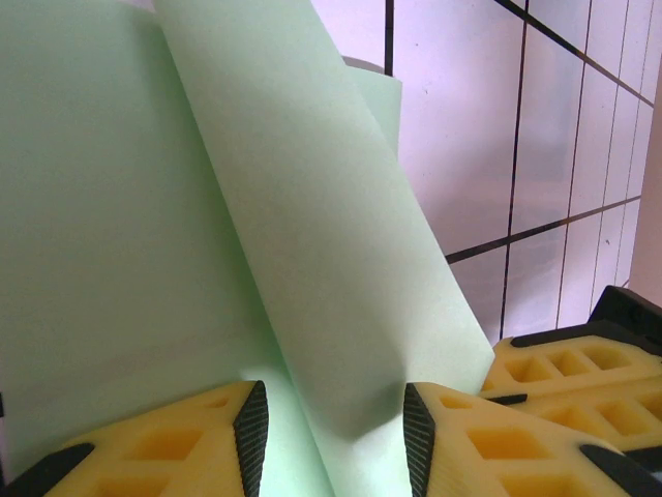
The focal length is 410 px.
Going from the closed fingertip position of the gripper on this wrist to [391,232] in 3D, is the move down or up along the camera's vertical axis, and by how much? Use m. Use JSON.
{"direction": "up", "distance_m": 0.039}

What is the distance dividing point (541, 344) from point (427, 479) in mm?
72

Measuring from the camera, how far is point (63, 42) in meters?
0.062

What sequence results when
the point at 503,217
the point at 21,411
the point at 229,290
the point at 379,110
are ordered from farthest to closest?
1. the point at 503,217
2. the point at 379,110
3. the point at 229,290
4. the point at 21,411

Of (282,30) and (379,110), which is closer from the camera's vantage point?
(282,30)

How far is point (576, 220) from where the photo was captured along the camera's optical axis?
28.5 cm

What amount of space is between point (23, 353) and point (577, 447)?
0.087 metres

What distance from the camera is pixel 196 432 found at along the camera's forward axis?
0.230 ft

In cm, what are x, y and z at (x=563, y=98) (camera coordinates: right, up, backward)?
(13.3, 8.6, -23.0)

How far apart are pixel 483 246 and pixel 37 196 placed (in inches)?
6.42

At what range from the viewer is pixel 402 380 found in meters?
0.105

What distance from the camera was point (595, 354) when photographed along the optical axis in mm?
124

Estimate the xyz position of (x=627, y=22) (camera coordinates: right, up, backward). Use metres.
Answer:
(0.230, 0.176, -0.312)

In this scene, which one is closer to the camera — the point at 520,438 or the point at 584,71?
the point at 520,438

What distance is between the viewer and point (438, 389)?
0.084 metres

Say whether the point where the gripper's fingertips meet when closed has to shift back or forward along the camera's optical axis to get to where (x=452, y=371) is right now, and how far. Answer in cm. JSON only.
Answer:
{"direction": "forward", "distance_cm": 1.9}

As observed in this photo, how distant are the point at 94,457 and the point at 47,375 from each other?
0.016m

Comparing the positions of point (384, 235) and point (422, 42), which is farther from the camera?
point (422, 42)

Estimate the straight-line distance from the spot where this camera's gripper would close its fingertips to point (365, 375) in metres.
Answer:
0.011

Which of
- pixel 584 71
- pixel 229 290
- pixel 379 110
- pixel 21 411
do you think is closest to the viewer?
pixel 21 411

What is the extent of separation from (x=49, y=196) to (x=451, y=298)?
0.093 metres

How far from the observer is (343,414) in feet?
0.334

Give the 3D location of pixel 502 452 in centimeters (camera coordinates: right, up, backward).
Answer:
(3.1, -3.6, -7.2)

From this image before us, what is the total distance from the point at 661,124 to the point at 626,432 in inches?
22.41

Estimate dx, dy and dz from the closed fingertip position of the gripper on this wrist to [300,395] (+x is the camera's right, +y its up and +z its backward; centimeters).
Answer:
(-0.9, -0.2, -0.8)

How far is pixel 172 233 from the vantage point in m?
0.078

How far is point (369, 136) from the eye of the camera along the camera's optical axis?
98 millimetres
